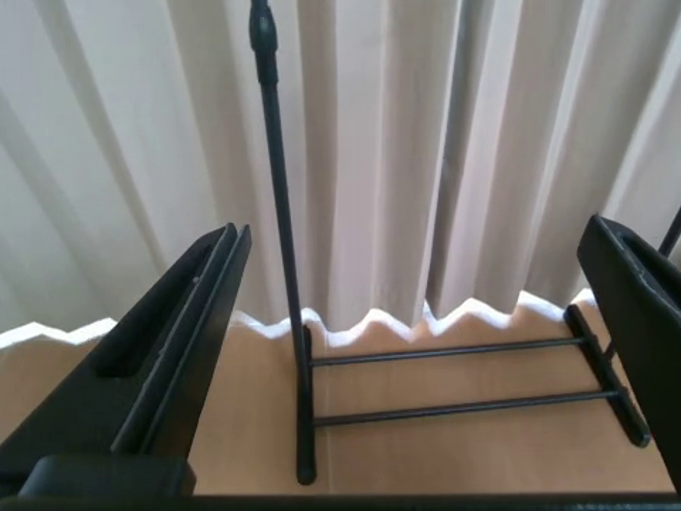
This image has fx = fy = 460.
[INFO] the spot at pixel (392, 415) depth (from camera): 105.5 centimetres
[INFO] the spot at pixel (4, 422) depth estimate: 109.7 centimetres
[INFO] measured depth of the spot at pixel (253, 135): 88.6 centimetres
